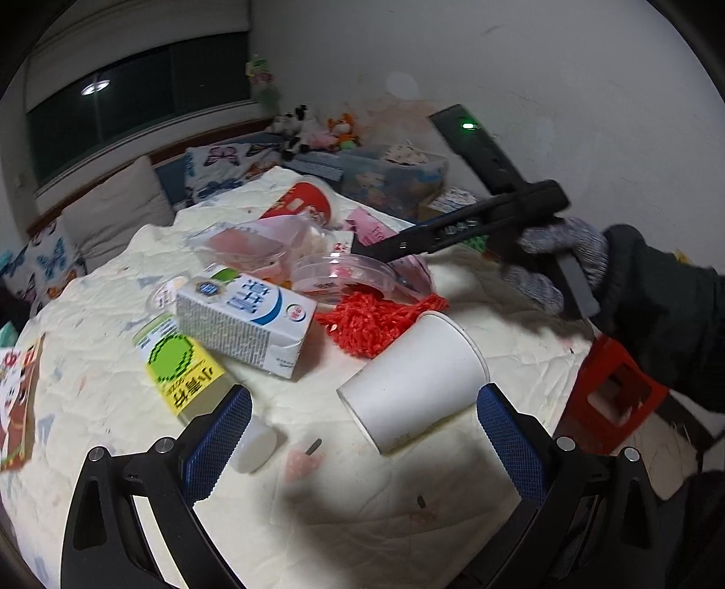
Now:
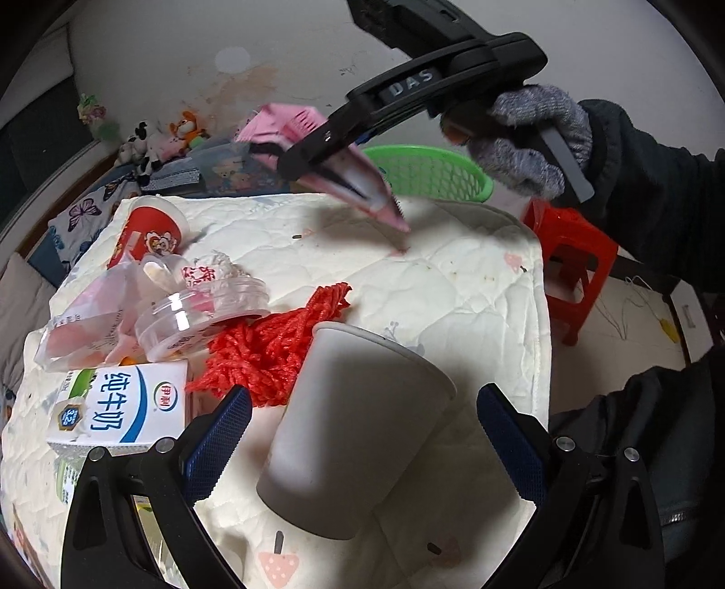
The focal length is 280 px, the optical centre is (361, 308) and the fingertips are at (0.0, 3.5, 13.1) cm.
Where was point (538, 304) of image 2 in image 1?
[569, 376]
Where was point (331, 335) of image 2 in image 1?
[433, 319]
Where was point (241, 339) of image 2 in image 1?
[371, 301]
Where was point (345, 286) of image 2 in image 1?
[446, 302]
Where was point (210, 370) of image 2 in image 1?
[339, 311]
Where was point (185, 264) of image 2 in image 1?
[336, 240]
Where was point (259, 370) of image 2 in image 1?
[376, 323]
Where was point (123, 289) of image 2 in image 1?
[295, 233]
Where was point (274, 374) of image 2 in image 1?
[381, 332]
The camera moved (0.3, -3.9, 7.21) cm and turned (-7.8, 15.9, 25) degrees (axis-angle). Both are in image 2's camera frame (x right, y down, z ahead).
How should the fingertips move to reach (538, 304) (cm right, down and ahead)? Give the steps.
In image 1: (569, 376)
Lens distortion: too large to triangulate
Depth by eye ≈ 18.2 cm
Right of the camera ≈ 13.4 cm
Down from the camera ≈ -0.3 cm
Offset = (right, down, depth) − fingertips = (13.4, -0.3, 18.2) − (0.0, 3.5, 13.1) = (13.4, -3.8, 5.1) cm
Between the fingers? no
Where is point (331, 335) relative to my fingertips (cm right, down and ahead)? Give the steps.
In image 1: (433, 319)
Lens distortion: small
With the camera's turn undone = (433, 319) rotated by (7.8, -15.9, -25) degrees = (346, 268)
Parallax in y = 268 − 335 = -67 px
Pixels from centre = 268 − 308 = -40 px
Depth = (focal length × move down − pixels from centre × move ahead) / parallax = (280 × (-3.9) − (-40) × 7.21) / (-67) = (-1092 − (-288.4)) / (-67) = -803.6 / (-67) = 12.0 cm
Right of the camera = (x − centre x) × depth / focal length = (331 − 361) × 12.0 / 280 = -1.3 cm
Down from the camera = (y − centre y) × depth / focal length = (335 − 308) × 12.0 / 280 = 1.2 cm
Offset = (right, down, depth) − fingertips = (-1.3, 1.2, 12.0) − (0.0, 3.5, 13.1) = (-1.3, -2.3, -1.1) cm
Between the fingers? no
